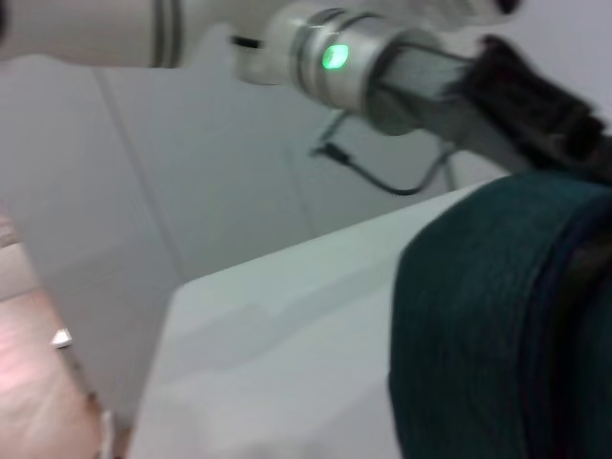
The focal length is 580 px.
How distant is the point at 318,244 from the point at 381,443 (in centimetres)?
37.8

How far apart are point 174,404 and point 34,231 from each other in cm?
110.6

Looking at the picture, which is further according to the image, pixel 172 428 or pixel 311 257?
pixel 311 257

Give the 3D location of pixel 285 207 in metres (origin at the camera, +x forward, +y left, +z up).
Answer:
(1.376, 0.065, 0.058)

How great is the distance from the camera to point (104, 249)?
4.716ft

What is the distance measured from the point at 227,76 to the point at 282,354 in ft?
2.857

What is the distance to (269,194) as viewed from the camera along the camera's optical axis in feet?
4.467

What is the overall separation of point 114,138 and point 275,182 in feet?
1.229

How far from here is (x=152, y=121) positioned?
4.243 feet

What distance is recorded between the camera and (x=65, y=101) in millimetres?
1279

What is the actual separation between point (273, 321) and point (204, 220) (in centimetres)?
86.2

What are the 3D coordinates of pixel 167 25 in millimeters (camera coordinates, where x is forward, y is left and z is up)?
(368, 91, 130)

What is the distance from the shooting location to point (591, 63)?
693mm

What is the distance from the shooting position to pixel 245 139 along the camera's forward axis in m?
1.303

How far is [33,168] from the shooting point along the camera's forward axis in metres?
1.353

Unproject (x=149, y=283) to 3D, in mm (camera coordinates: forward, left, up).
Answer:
(1475, 414, -133)

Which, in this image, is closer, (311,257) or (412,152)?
(311,257)

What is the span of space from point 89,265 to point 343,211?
0.651 m

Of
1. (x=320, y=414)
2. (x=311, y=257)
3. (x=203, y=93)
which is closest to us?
(x=320, y=414)

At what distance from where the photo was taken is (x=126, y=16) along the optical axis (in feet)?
1.169

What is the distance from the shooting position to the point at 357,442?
0.381 metres

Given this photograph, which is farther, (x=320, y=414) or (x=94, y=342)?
(x=94, y=342)

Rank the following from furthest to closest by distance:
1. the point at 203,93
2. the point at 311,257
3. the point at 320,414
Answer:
the point at 203,93, the point at 311,257, the point at 320,414
